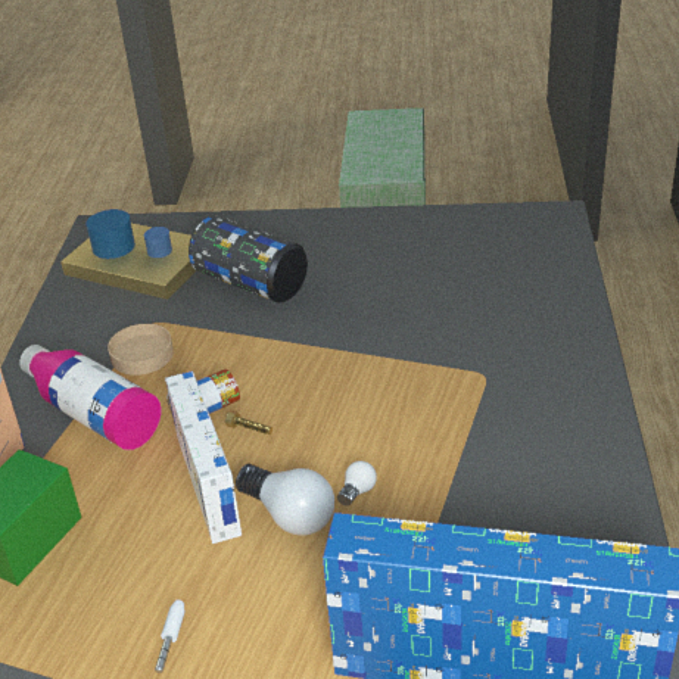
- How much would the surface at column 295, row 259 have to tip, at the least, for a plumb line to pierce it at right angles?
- ~90°
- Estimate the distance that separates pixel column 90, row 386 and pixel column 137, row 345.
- ~14 cm
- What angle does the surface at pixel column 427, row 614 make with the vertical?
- ~0°
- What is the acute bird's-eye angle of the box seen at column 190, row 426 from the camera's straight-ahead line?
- ~17°
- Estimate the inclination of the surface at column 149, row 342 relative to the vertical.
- ~88°
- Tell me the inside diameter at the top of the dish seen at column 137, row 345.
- ~6 cm
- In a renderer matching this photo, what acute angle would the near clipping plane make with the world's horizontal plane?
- ~53°
